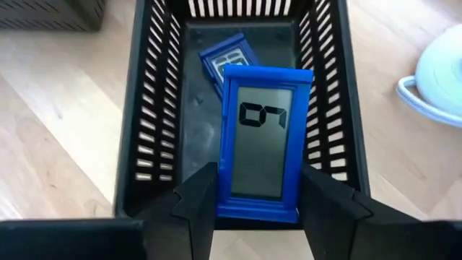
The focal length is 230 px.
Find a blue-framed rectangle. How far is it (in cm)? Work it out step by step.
Pixel: (268, 78)
Edge pixels: (256, 219), (269, 67)
Apparent size = √((269 - 256)² + (219 - 67)²) = 153 px
Actual size ≈ 5.9 cm
Depth = focal length · actual size / apparent size = 230 · 5.9 / 153 = 8.9 cm
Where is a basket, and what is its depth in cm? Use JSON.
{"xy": [296, 31], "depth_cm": 18.4}
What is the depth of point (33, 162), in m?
0.170
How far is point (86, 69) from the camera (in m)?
0.187
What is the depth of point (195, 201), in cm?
6.7
